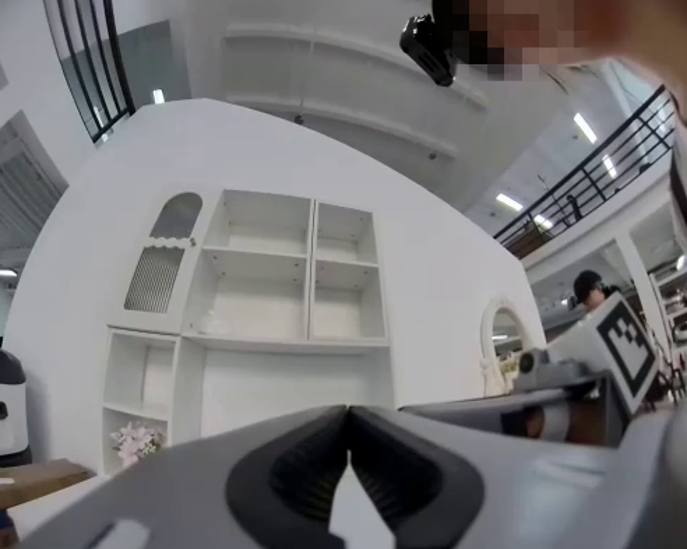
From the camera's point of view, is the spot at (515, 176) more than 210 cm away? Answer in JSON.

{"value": true}

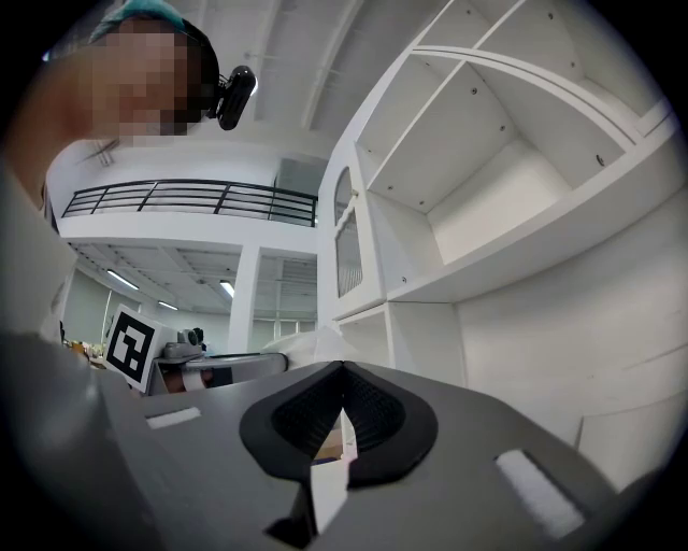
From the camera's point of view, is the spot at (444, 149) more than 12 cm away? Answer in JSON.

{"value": true}

